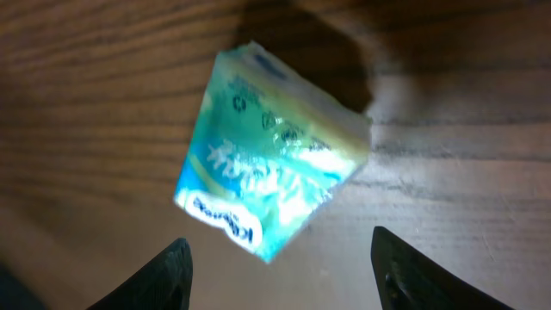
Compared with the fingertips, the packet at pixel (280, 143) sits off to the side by 0.2 cm to the right.
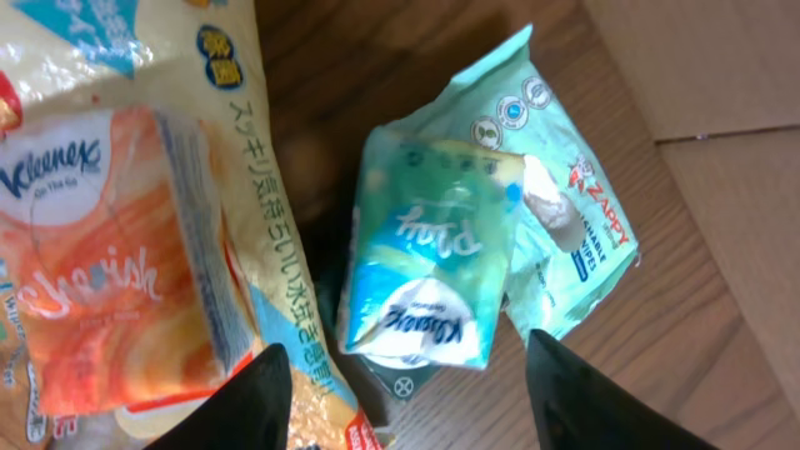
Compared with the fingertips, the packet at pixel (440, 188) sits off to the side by 1.4 cm to the right.
